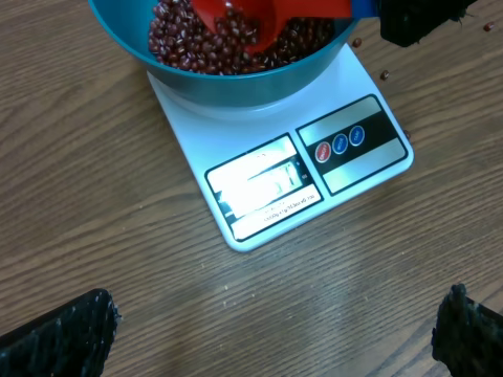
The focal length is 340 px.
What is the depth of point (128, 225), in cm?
24.9
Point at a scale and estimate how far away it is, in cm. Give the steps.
Pixel: (286, 156)
Endpoints: (191, 166), (369, 77)
Size in pixels = √((369 - 191)² + (166 - 77)²) = 199 px
True size ≈ 15.0 cm
Distance from the camera = focal length × true size / size in pixels = 340 × 15.0 / 199 = 25.6 cm
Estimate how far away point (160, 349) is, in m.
0.226
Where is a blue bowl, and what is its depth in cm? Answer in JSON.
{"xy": [126, 16], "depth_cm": 21.3}
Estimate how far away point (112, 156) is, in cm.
26.5
